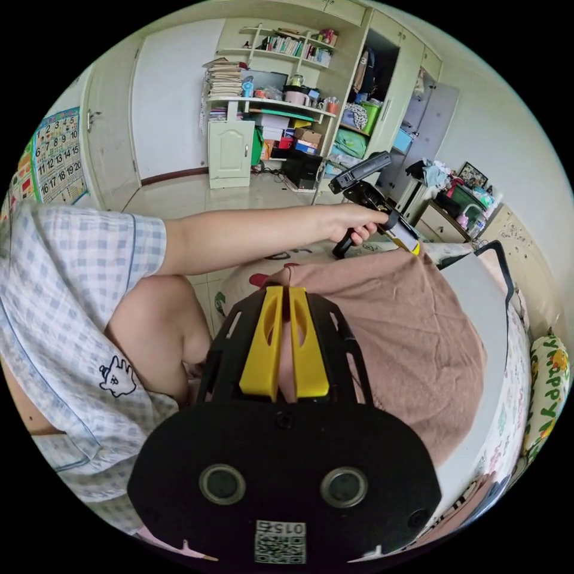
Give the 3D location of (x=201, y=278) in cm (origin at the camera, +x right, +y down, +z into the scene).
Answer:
(-49.3, -7.1, 88.0)

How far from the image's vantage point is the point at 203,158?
1.637 metres

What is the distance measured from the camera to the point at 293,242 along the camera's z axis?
239mm

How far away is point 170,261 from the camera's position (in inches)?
7.15

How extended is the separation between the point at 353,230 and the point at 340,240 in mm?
29

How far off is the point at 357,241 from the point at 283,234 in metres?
0.136

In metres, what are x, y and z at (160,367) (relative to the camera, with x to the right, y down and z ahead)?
(-0.197, 0.116, 0.199)

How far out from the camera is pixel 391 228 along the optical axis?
25.1 centimetres

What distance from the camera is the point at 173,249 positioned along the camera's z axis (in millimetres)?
177

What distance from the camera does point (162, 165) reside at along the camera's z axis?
1431 millimetres

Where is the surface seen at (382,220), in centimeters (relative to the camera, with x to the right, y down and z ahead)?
(15.6, -11.8, 24.2)

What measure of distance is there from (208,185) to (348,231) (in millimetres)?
2038

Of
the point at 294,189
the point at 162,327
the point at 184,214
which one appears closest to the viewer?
the point at 162,327

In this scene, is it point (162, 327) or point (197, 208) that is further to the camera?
point (197, 208)

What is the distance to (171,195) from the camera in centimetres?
139.3

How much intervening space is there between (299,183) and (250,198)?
667 mm

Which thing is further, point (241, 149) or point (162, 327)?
point (241, 149)

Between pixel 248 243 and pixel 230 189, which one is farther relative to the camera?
pixel 230 189

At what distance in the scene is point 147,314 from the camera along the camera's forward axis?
0.172m

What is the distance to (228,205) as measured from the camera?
139.2 centimetres

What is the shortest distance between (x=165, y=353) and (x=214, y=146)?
1.832 m

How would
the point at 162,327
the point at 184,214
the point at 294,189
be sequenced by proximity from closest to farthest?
the point at 162,327 → the point at 184,214 → the point at 294,189

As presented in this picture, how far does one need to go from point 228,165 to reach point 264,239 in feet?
5.895
